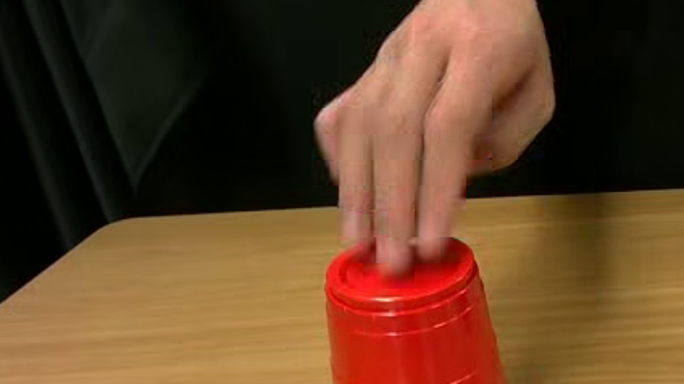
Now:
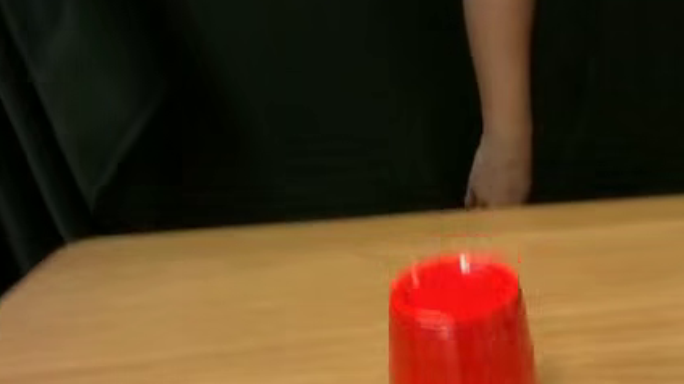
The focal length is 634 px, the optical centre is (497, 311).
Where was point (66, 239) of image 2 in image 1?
[110, 219]
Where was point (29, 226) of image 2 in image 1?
[74, 205]
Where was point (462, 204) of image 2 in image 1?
[503, 191]
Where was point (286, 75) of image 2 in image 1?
[331, 53]
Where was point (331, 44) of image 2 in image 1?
[378, 21]
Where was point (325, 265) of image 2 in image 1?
hidden
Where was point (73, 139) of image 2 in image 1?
[119, 118]
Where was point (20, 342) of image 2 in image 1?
[54, 312]
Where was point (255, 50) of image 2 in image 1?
[301, 28]
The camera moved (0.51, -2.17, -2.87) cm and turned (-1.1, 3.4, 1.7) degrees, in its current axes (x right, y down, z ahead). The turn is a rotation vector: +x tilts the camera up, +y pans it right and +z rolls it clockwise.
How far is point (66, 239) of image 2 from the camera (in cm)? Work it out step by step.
In image 1: (110, 219)
Lens distortion: small
With the camera's turn undone = (110, 219) rotated by (1.1, -3.4, -1.7) degrees = (52, 215)
Disparity in y = 215 - 239 = -24 px
Pixels from centre = 215 - 311 = -96 px
Depth = (focal length × move down - pixels from centre × move ahead) / disparity = (634 × (-2.17) - (-96) × (-2.87)) / (-24) = (-1375.78 - 275.52) / (-24) = -1651.3 / (-24) = 68.8 cm
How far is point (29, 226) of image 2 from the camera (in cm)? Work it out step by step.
In image 1: (74, 205)
Lens distortion: too large to triangulate
Depth ≈ 69.1 cm
